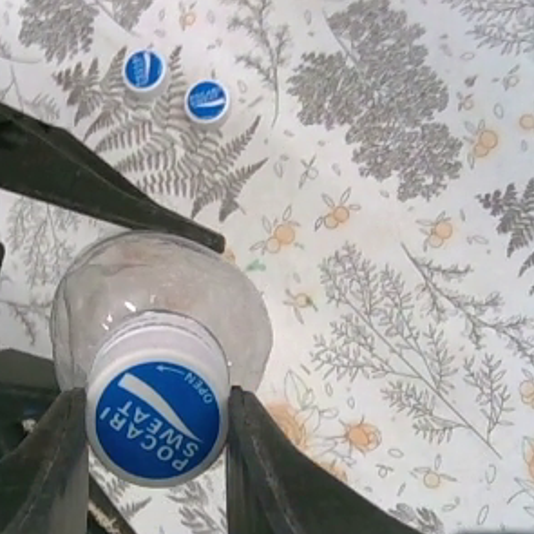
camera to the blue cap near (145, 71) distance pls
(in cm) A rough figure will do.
The blue cap near (145, 71) sits 45 centimeters from the camera.

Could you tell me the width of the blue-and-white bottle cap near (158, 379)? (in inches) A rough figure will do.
The true width of the blue-and-white bottle cap near (158, 379) is 1 inch.

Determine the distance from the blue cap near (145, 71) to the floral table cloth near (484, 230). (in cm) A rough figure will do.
The real-world distance between the blue cap near (145, 71) and the floral table cloth near (484, 230) is approximately 23 centimeters.

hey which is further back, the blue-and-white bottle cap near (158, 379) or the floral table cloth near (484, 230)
Between the blue-and-white bottle cap near (158, 379) and the floral table cloth near (484, 230), the greater distance from the camera belongs to the floral table cloth.

